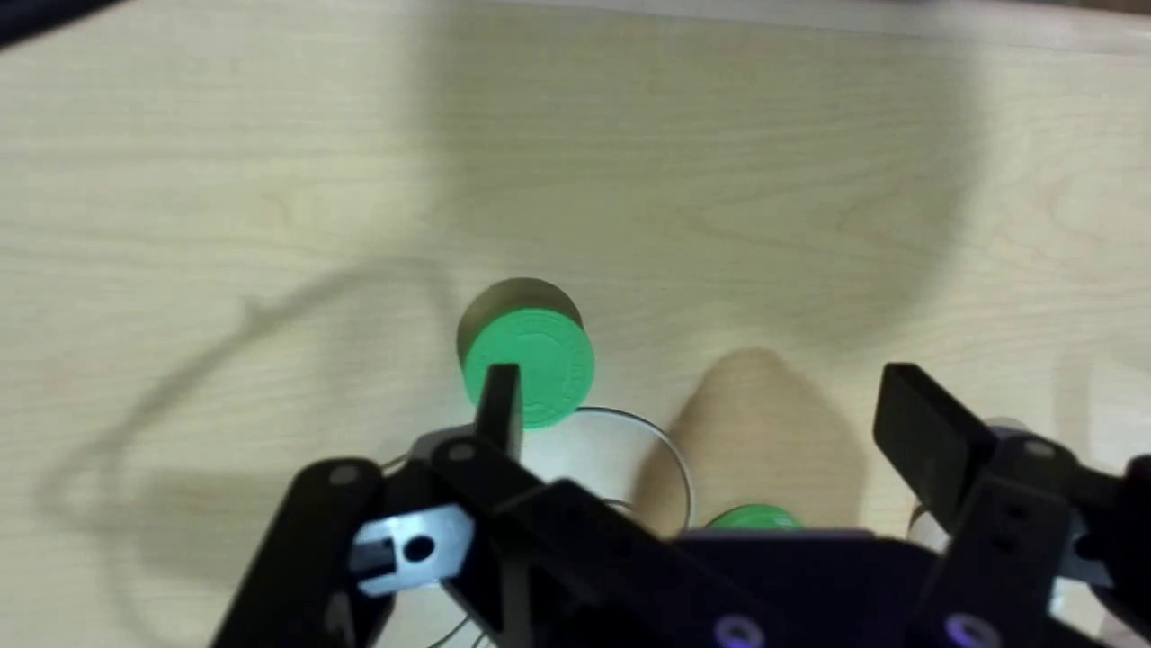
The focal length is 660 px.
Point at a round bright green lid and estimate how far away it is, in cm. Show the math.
Position in the image: (533, 338)
Edge pixels: (475, 338), (588, 392)
Span in the image = sqrt((588 - 475)**2 + (392 - 338)**2) = 125 px
True span ~ 6.6 cm
Depth = focal length * true span / span in the image = 660 * 6.6 / 125 = 34.8 cm
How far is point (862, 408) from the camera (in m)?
0.433
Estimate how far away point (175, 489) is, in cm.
34.2
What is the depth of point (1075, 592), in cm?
54.1
